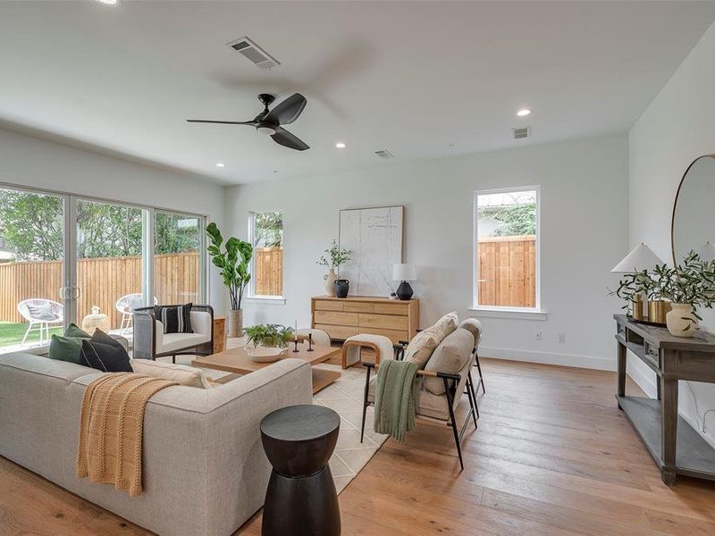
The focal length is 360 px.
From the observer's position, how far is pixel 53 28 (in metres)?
2.31

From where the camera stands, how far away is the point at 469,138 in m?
4.40

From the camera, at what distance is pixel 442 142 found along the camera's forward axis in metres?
4.53

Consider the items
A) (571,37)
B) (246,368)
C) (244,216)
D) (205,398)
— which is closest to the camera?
(205,398)

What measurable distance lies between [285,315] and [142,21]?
4841mm

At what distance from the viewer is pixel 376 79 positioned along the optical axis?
117 inches

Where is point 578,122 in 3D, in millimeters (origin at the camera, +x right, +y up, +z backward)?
(2429, 1597, -3943)

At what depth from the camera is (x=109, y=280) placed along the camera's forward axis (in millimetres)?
5083

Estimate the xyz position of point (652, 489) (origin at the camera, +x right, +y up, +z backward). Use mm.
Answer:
(1694, -1275, -2063)

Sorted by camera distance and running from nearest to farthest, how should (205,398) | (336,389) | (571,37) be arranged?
(205,398) → (571,37) → (336,389)

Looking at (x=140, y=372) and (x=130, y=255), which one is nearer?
(x=140, y=372)

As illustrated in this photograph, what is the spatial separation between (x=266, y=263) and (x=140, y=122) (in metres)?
3.32

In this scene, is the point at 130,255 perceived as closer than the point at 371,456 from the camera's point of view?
No

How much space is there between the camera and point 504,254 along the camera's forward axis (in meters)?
4.94

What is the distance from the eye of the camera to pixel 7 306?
413 cm

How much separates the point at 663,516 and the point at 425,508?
1212 mm

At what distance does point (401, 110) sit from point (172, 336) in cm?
369

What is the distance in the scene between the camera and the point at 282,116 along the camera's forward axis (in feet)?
9.68

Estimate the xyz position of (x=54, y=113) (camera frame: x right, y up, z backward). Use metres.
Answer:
(-3.08, 1.57, -3.59)

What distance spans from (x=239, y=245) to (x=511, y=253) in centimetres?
441

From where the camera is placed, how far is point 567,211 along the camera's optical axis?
4.56m

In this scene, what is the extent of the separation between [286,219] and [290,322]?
1.88m

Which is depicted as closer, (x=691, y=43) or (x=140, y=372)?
(x=140, y=372)
